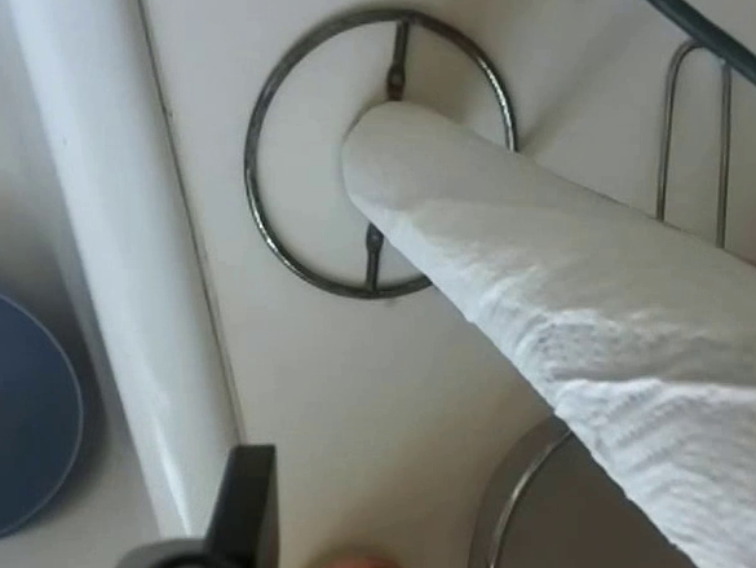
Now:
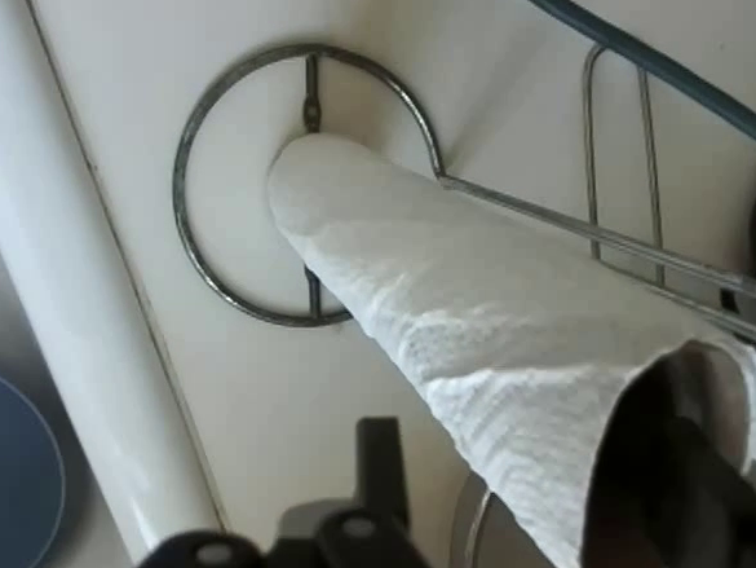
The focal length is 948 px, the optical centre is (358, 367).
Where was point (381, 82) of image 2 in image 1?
[468, 56]
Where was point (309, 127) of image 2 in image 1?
[391, 94]
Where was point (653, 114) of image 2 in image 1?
[732, 117]
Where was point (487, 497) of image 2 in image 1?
[519, 487]
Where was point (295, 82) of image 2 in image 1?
[382, 46]
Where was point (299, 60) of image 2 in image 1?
[390, 24]
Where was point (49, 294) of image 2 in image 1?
[110, 239]
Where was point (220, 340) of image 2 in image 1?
[272, 303]
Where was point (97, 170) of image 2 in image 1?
[172, 115]
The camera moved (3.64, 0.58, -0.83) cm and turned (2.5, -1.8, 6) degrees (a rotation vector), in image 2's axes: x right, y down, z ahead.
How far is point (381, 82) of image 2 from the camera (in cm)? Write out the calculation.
Match in image 1: (468, 56)
Lens distortion: small
With the camera's turn undone = (468, 56) rotated by (-2.5, 1.8, -6) degrees = (466, 89)
Disparity in x = 466 - 381 = 85 px
Pixels from centre = 466 - 358 = 108 px
Depth = (focal length · move right - pixels from centre · move ahead) / disparity = (948 · 3.64 - 108 · (-0.83)) / 85 = (3450.72 - (-89.64)) / 85 = 3540.36 / 85 = 41.7 cm
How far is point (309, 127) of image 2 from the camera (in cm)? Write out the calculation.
Match in image 1: (391, 94)
Lens distortion: small
With the camera's turn undone = (391, 94) rotated by (-2.5, 1.8, -6) degrees = (394, 134)
Disparity in x = 394 - 309 = 85 px
Pixels from centre = 394 - 358 = 36 px
Depth = (focal length · move right - pixels from centre · move ahead) / disparity = (948 · 3.64 - 36 · (-0.83)) / 85 = (3450.72 - (-29.88)) / 85 = 3480.6 / 85 = 40.9 cm
